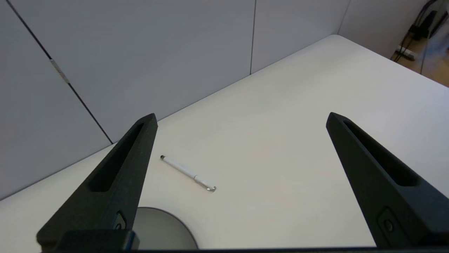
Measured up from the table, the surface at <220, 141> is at 0.0 centimeters.
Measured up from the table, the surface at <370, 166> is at 34.2 centimeters.
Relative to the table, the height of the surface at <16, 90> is 20.3 centimeters.
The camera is 41.9 centimeters above the table.
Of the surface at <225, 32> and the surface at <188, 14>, the surface at <225, 32> is lower.
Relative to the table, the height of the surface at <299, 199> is 0.0 centimeters.
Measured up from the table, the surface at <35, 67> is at 22.6 centimeters.
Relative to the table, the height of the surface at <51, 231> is 35.6 centimeters.
